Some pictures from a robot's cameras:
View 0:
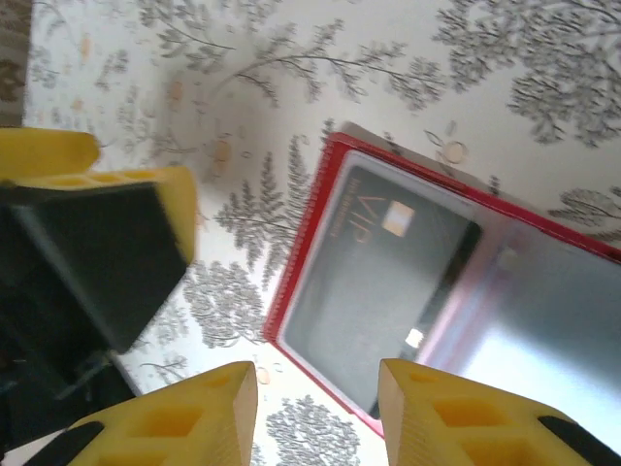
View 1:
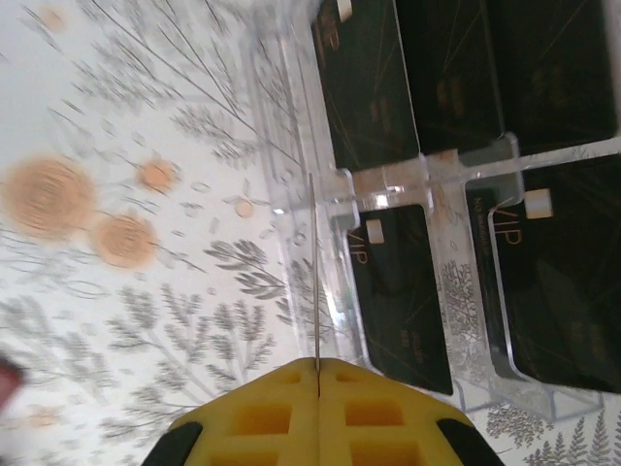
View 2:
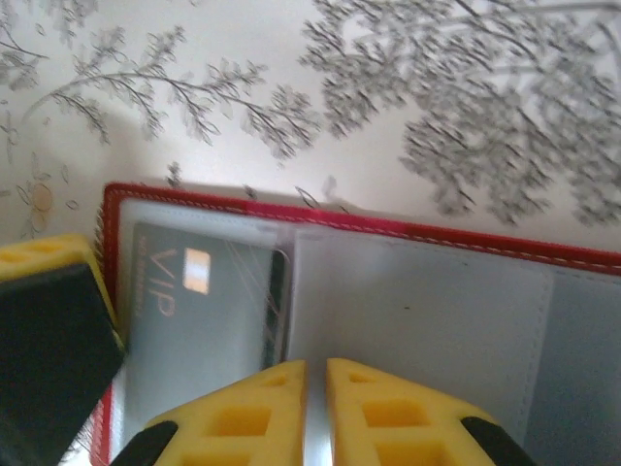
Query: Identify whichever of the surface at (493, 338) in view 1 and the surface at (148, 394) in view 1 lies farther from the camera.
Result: the surface at (148, 394) in view 1
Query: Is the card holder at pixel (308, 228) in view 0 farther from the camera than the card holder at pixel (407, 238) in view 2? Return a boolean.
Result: true
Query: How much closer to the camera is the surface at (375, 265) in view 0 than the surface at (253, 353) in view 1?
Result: 0.072 metres
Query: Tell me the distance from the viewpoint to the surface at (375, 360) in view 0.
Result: approx. 0.145 metres
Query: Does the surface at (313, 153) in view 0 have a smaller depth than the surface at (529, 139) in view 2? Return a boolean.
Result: false
